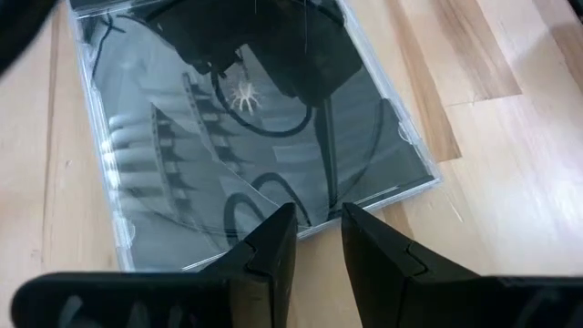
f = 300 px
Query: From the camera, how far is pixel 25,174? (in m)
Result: That's 0.125 m.
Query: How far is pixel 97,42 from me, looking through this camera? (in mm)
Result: The depth is 137 mm.
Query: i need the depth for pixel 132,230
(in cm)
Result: It's 11.5 cm away.
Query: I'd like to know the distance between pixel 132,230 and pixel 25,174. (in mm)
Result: Looks like 56 mm.
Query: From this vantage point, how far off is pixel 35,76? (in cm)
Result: The depth is 13.5 cm.
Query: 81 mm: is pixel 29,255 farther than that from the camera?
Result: yep
